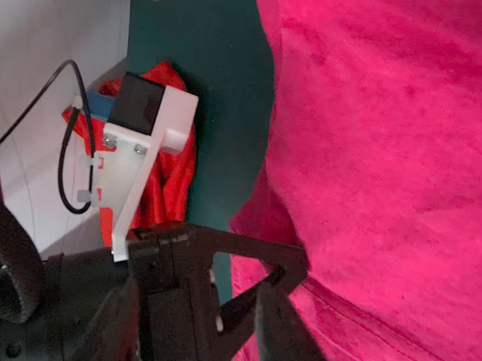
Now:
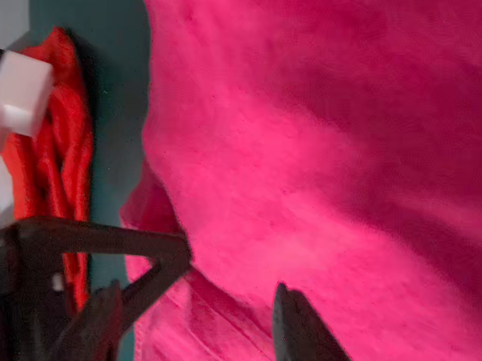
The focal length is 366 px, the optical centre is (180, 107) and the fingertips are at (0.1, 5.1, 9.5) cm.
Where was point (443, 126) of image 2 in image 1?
out of view
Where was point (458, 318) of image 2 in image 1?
out of view
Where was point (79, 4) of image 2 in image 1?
[184, 43]
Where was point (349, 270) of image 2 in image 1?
out of view
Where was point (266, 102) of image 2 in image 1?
[402, 136]
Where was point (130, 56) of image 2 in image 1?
[237, 91]
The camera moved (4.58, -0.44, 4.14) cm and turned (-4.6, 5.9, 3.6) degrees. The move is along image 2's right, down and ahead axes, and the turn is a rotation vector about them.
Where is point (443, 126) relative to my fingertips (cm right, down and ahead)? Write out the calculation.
Same point in image 1: out of view, so can't triangulate
Estimated depth ≈ 9.5 cm
Right of the camera = (x - centre x) · depth / focal length = (443 - 180) · 9.5 / 366 = 6.8 cm
Down from the camera = (y - centre y) · depth / focal length = (126 - 107) · 9.5 / 366 = 0.5 cm
Offset = (right, down, depth) - fingertips = (6.8, 0.5, 9.5) - (0.1, 5.1, 9.5) = (6.7, -4.6, 0.0) cm
Between the fingers? no
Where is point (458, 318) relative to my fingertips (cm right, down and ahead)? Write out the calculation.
Same point in image 1: out of view, so can't triangulate
Estimated depth ≈ 9.5 cm
Right of the camera ≈ 7.2 cm
Down from the camera ≈ 5.1 cm
Offset = (right, down, depth) - fingertips = (7.2, 5.1, 9.5) - (0.1, 5.1, 9.5) = (7.1, 0.0, 0.0) cm
Between the fingers? no
